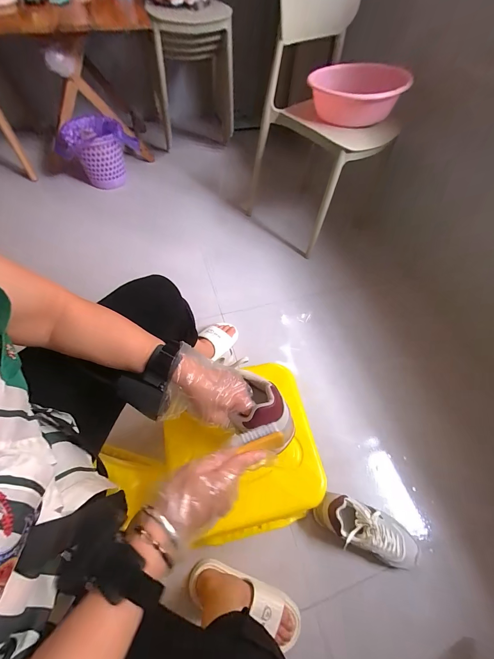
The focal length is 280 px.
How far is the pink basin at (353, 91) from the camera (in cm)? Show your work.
Edge pixels: (306, 82), (413, 82)
Real size ≈ 34.3 cm
Size in the image = 413 − 306 = 107 px
Distance from the camera = focal length × real size / size in the image = 280 × 34.3 / 107 = 89.8 cm
